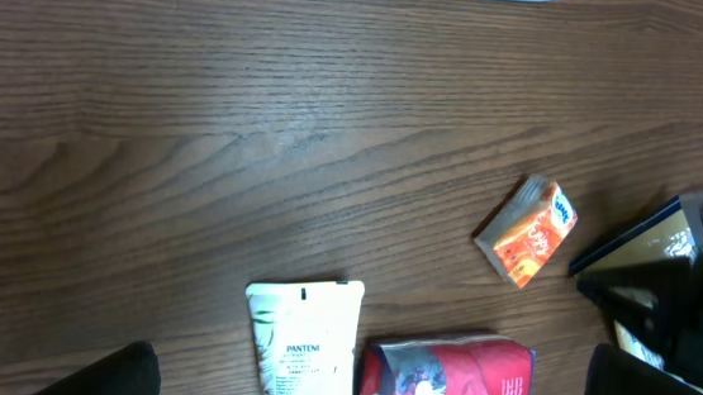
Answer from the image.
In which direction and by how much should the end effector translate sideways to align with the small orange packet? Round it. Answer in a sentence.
The TCP must translate sideways to align with the small orange packet, by 0.11m right.

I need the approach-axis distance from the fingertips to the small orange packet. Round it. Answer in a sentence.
Moving straight along its axis, the tool tip reaches the level of the small orange packet after 0.19m.

